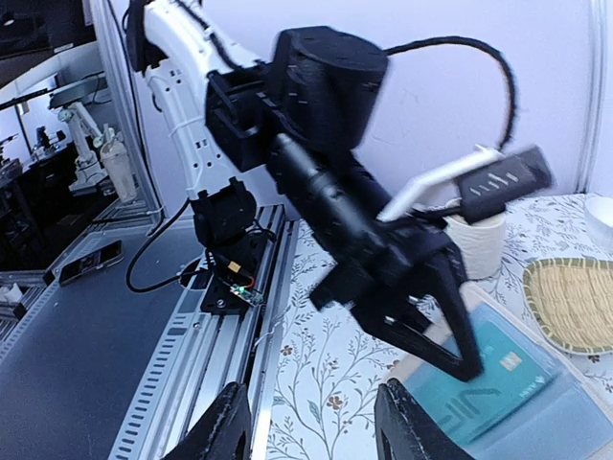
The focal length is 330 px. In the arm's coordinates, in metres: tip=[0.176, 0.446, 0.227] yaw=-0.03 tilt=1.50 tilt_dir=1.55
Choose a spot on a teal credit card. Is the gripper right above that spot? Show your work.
Teal credit card: at (463, 407)
Where the gripper would land: below the image
Gap right in the image: about 0.079 m
Gap up in the image: about 0.031 m
Image right, in the arm's axes = (cos(yaw), sin(yaw)) = (cos(-0.03), sin(-0.03)) = (1.000, -0.030)
Image up, in the arm's axes = (-sin(yaw), cos(yaw)) = (0.030, 1.000)
Move = gap right * image right + gap up * image up = 0.079 * (1.000, -0.030) + 0.031 * (0.030, 1.000) = (0.080, 0.029) m
Target = tip + move = (0.176, 0.446) + (0.080, 0.029) = (0.256, 0.475) m
Length of the move = sqrt(0.080^2 + 0.029^2) = 0.085 m
Lined up (within 0.02 m)? 0.085 >= 0.02, so no
